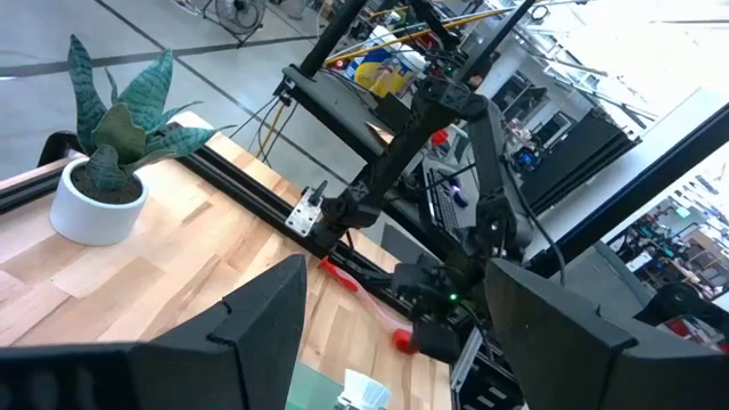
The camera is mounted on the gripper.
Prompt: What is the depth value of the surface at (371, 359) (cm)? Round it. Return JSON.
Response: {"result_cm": 64}

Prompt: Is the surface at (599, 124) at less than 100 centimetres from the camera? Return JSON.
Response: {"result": false}

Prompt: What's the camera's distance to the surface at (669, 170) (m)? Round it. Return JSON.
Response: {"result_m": 0.55}

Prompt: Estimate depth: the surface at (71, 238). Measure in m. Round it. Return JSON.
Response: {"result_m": 0.46}

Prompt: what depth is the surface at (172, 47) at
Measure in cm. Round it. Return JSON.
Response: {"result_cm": 279}

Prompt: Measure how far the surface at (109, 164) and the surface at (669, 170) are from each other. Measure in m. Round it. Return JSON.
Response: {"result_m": 0.76}

